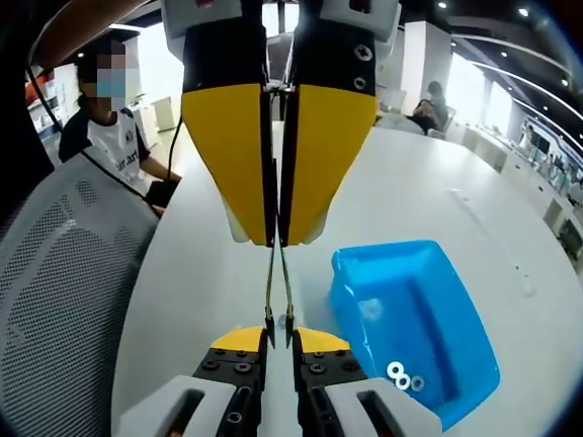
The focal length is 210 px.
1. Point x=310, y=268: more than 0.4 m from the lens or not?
No
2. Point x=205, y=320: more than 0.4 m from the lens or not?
No
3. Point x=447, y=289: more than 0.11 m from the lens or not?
Yes
